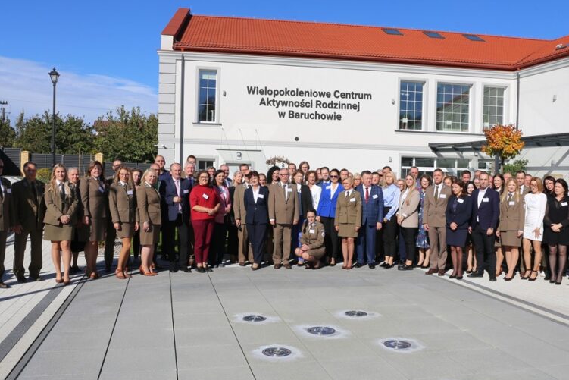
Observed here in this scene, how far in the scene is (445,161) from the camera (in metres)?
23.5

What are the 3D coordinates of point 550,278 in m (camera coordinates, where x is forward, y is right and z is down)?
(10.12, 4.81, 1.60)

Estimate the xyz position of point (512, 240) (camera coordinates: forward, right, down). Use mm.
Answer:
(10248, 4156, 911)

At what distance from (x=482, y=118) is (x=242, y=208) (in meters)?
16.0

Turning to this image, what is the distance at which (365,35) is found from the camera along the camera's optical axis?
26012 mm

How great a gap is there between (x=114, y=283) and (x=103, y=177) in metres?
1.84

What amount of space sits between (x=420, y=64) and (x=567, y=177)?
737 centimetres

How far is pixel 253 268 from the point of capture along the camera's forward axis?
1080 centimetres

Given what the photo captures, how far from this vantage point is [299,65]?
22443 millimetres

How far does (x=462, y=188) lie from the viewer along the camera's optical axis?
1044cm

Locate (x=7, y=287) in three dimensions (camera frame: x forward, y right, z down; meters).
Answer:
(9.02, -4.24, 1.49)

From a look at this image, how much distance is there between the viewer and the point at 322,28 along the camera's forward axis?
2663cm

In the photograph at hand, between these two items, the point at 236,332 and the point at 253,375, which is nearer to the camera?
the point at 253,375

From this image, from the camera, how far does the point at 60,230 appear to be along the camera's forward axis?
9326 mm

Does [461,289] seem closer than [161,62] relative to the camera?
Yes

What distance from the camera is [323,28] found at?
26.6m

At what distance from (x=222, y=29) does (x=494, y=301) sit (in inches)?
767

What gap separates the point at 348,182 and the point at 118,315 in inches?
205

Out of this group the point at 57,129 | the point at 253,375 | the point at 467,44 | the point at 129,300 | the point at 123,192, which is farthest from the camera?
the point at 57,129

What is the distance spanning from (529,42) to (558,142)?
10.9 meters

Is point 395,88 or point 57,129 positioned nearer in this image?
point 395,88

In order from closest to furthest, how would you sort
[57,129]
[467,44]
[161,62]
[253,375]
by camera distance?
[253,375], [161,62], [467,44], [57,129]

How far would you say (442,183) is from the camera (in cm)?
1071
